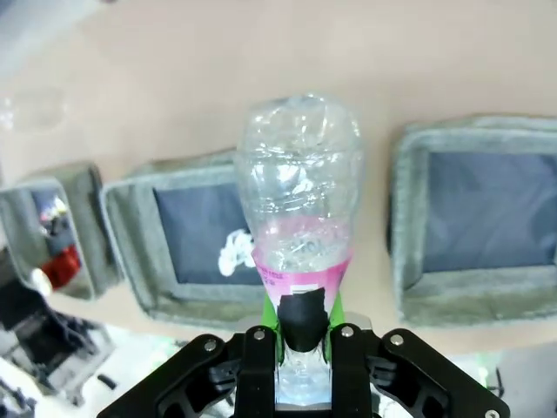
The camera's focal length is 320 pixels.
**depth from camera for pixel [372, 296]
(Unit: centimeters) Format: JSON**
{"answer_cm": 42.5}

**the depth at pixel [495, 258] (centimeters)? Format: JSON**
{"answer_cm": 35.4}

**What distance separates pixel [238, 383] from pixel [64, 44] (centimeters)? Format: JSON**
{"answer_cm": 60.9}

**I'm trying to figure out if pixel [482, 55] or pixel [64, 44] is closer to the camera. Which? Format: JSON**
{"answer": "pixel [482, 55]"}

**Which one's nearer, pixel [315, 359] or pixel [228, 314]? Format: JSON**
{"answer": "pixel [315, 359]"}

**Quick one: depth of pixel [238, 383] (centimeters)? Format: JSON**
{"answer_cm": 8.5}

